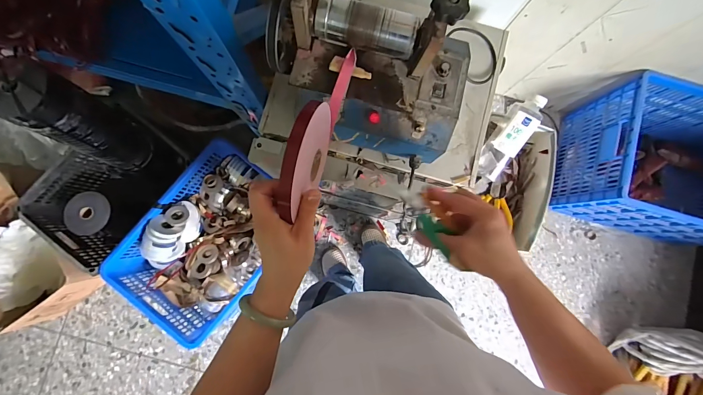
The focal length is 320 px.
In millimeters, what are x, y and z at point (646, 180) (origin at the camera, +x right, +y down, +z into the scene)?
(1289, -73, 1410)

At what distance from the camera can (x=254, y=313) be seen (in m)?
0.365

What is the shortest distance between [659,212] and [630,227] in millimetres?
356

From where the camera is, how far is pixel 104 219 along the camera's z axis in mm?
1118

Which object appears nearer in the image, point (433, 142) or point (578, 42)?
point (433, 142)

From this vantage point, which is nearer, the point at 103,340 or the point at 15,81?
the point at 15,81

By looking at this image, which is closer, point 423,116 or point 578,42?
point 423,116

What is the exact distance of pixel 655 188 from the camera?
57.05 inches

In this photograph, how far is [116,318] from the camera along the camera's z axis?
1330 mm

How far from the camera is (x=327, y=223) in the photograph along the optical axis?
140.3 centimetres

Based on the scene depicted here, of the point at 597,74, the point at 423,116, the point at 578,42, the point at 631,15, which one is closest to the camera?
the point at 423,116

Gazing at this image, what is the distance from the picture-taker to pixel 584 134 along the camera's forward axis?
1.337 meters

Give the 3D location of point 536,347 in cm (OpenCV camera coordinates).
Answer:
(21.4, 17.5, 37.5)

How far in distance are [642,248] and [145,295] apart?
212.5 centimetres

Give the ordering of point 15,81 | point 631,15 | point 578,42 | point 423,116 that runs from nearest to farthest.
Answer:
point 423,116
point 15,81
point 631,15
point 578,42

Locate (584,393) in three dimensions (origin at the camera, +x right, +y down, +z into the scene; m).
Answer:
(0.249, 0.210, 0.345)

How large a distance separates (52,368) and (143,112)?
3.661ft

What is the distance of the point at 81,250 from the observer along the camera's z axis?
1120 millimetres

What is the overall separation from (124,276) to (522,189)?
4.254 ft

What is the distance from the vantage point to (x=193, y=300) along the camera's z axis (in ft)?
3.916

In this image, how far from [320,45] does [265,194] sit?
221 millimetres

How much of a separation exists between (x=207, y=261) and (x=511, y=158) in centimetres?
105.1

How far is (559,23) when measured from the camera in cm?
100.2
